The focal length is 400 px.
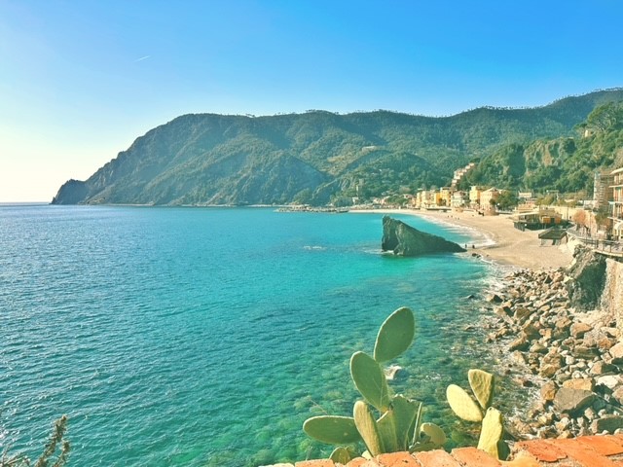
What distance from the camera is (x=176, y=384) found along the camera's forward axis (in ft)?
51.2

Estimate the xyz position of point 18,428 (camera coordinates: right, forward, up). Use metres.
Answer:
(-9.35, 12.74, -6.22)

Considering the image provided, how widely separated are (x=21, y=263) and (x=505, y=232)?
235ft

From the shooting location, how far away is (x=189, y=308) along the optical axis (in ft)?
88.6

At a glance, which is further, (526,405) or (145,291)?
(145,291)

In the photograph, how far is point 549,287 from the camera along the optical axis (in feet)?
94.0

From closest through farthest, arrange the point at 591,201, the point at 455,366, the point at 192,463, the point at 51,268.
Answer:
the point at 192,463 < the point at 455,366 < the point at 51,268 < the point at 591,201

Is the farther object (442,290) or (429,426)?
(442,290)

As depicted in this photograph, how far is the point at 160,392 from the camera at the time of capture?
15.0m

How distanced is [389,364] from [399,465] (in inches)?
598

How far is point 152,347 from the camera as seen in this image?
766 inches

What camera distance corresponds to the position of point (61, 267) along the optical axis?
46938mm

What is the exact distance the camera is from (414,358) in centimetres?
1734

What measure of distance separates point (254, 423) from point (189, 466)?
2467 millimetres

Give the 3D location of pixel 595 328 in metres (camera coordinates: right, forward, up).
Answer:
(13.59, 19.16, -4.54)

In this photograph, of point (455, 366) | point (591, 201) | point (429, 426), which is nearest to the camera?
point (429, 426)

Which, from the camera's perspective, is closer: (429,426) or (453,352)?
(429,426)

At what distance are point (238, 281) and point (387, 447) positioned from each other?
32.3m

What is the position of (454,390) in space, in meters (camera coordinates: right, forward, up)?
(1.79, 5.02, -1.97)

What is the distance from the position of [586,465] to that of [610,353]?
57.1ft

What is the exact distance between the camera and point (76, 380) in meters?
16.0

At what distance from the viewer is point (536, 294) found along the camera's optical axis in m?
27.4

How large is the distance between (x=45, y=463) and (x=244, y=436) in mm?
8632
